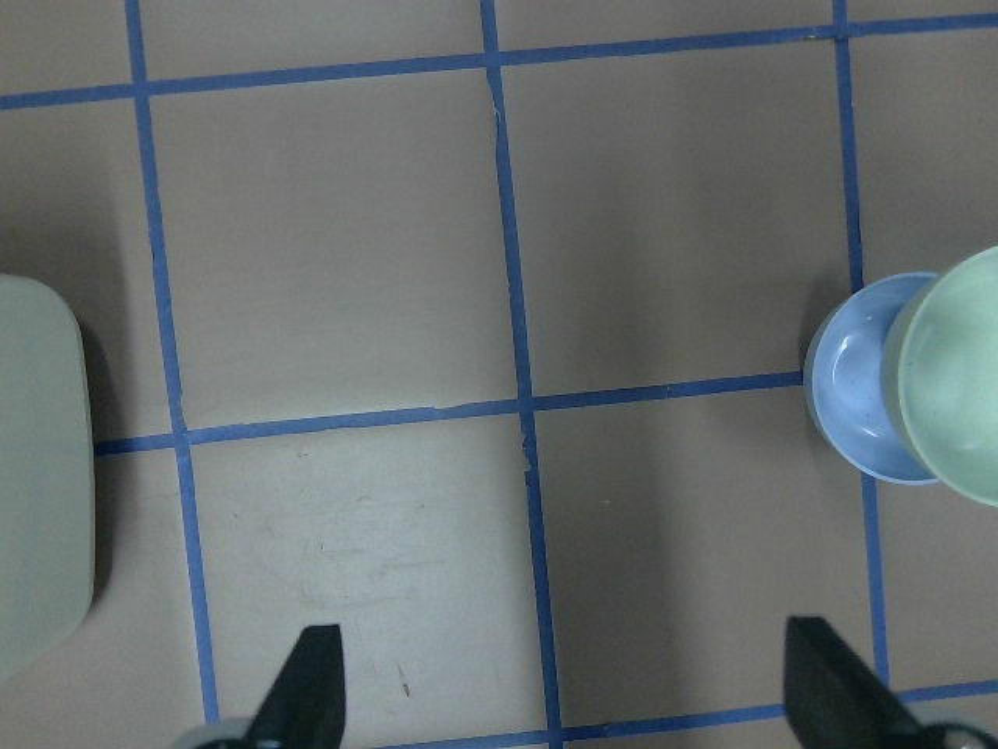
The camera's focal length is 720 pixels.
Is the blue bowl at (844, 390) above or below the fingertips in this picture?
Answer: above
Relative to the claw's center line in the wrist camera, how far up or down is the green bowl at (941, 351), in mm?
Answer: up 38
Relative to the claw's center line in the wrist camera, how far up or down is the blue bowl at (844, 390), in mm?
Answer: up 10
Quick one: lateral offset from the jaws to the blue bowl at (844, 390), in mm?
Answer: right 219
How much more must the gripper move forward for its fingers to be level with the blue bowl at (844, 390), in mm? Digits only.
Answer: 341
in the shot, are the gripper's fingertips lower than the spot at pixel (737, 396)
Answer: yes
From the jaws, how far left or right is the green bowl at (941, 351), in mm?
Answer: right 274
